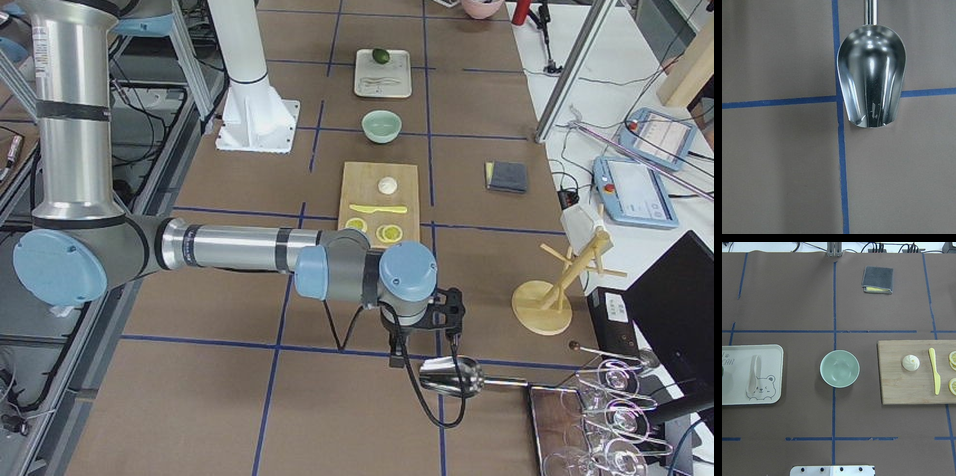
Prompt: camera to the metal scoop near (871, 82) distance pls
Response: 331mm

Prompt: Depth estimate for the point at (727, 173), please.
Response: 380mm

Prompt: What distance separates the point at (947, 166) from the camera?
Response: 343mm

